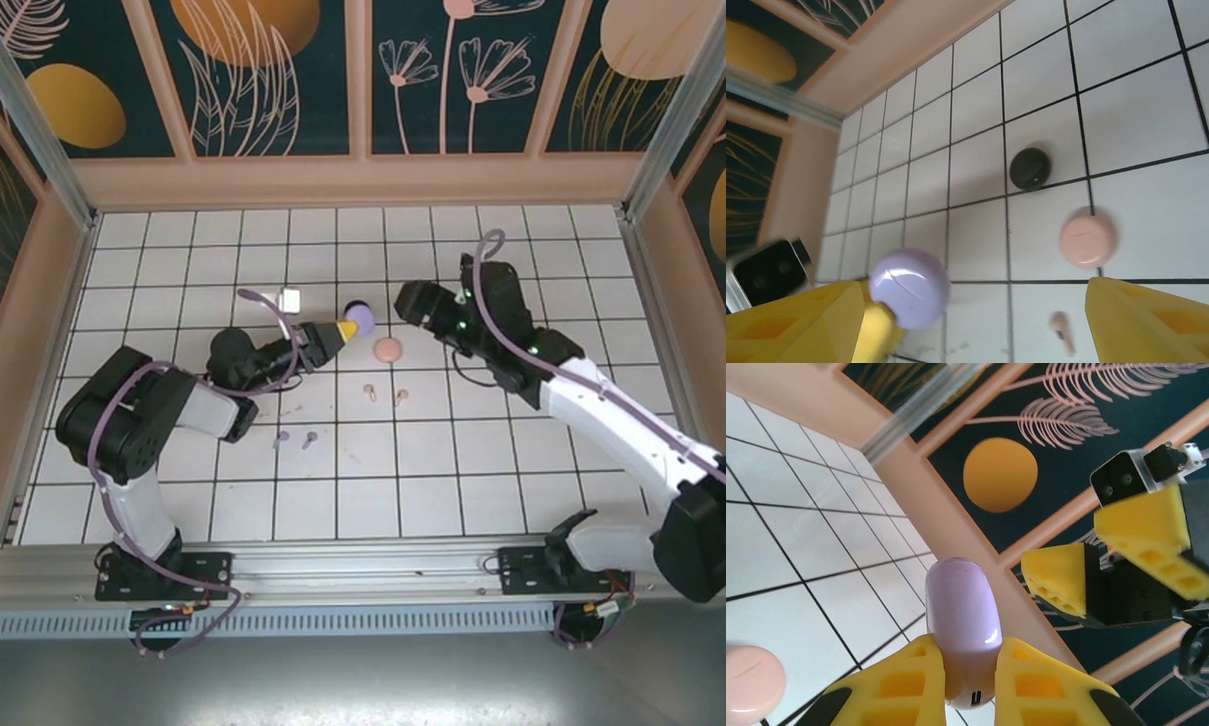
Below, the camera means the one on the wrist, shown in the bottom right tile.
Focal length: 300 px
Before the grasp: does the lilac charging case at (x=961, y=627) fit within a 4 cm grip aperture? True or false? True.
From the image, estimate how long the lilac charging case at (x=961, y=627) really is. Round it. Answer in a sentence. That's around 4 cm.
